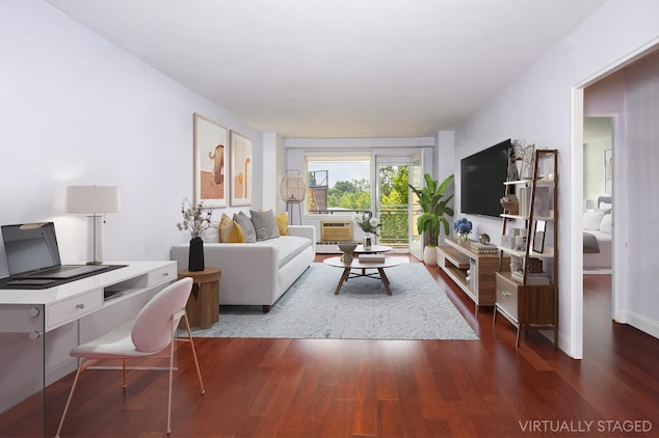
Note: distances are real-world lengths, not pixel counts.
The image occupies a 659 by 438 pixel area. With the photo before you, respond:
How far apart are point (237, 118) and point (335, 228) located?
3420 millimetres

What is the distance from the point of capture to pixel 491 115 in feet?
17.8

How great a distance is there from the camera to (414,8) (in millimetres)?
2820

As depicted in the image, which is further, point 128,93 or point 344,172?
point 344,172

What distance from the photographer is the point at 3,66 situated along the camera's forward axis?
245 centimetres

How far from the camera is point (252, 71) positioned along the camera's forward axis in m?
4.18

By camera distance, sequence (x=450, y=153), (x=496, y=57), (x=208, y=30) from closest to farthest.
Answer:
(x=208, y=30) < (x=496, y=57) < (x=450, y=153)

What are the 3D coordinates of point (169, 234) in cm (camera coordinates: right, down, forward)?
(-166, 16, 445)

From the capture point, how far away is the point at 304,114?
20.7 feet

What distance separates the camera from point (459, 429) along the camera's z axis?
7.04ft

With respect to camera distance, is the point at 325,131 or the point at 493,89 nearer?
the point at 493,89

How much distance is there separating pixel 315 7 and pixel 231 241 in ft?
9.57

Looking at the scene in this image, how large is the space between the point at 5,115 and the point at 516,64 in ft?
13.2

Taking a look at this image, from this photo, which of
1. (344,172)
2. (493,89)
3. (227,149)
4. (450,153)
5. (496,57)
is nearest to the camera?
(496,57)

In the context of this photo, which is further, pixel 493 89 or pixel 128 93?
pixel 493 89

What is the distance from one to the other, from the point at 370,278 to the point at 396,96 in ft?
8.49

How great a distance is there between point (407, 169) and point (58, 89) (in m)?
7.15

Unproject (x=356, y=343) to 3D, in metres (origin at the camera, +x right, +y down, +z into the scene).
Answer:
(0.22, 1.01, 3.47)

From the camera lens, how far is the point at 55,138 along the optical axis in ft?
9.36

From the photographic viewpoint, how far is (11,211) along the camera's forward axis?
2.52 metres

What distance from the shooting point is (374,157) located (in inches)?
358

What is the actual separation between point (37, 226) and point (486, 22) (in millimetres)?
3252

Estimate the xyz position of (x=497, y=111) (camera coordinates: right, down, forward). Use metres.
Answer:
(2.02, -1.30, 5.14)
